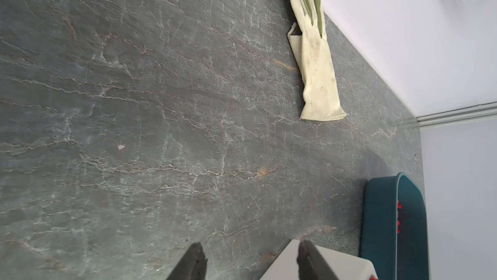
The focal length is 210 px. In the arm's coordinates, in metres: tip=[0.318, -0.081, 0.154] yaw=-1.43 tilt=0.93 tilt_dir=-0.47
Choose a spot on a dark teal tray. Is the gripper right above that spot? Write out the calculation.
Dark teal tray: pixel (385, 244)
Where the gripper would land: (159, 222)
Offset right in the image ≈ 0.364 m
Offset up in the image ≈ -0.055 m
Image right, in the arm's axes = (cos(yaw), sin(yaw)) = (cos(-1.43), sin(-1.43)) = (0.140, -0.990)
Image up, in the arm's axes = (-sin(yaw), cos(yaw)) = (0.990, 0.140)
Move = offset right · image right + offset up · image up = 0.364 · (0.140, -0.990) + (-0.055) · (0.990, 0.140) = (-0.003, -0.368) m
New position = tip + move = (0.318, -0.081) + (-0.003, -0.368) = (0.315, -0.449) m
Length of the move = √((-0.003)² + (-0.368)²) = 0.368 m
Lined up (within 0.02 m)? 0.368 ≥ 0.02, so no
